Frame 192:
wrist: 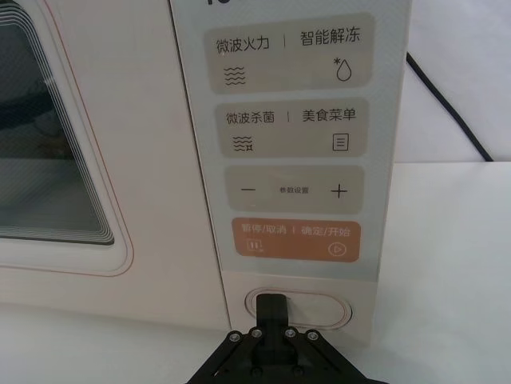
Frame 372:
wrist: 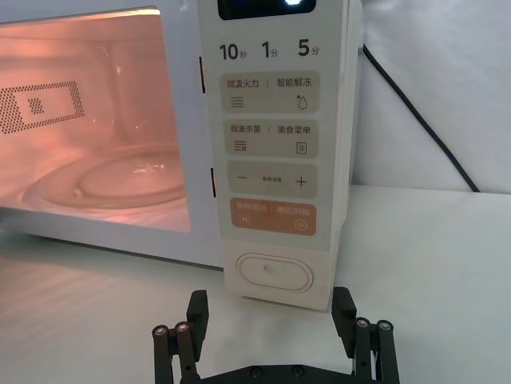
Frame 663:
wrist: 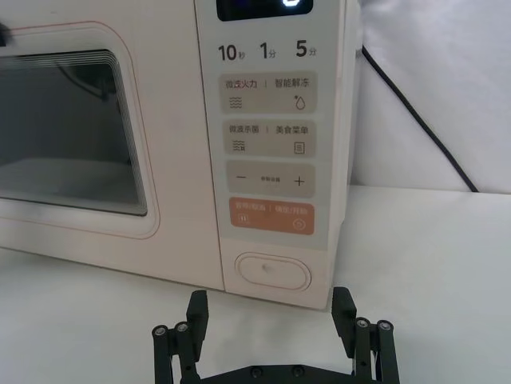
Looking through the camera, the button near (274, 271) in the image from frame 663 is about 8.9 inches away.
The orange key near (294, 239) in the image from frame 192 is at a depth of 5.7 inches.
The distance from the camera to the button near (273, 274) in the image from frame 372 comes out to 8.9 inches.
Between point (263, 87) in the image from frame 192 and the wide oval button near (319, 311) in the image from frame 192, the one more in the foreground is point (263, 87) in the image from frame 192.
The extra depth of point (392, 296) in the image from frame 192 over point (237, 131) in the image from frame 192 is 3.7 inches.
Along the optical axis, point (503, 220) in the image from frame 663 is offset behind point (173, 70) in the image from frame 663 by 6.2 inches.
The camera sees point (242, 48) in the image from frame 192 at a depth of 4.3 inches.
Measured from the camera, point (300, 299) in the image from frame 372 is 9.0 inches away.
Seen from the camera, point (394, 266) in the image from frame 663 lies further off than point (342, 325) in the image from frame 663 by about 5.4 inches.
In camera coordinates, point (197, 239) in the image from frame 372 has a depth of 9.7 inches.
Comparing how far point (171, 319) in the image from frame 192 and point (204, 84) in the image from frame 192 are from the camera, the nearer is point (204, 84) in the image from frame 192.
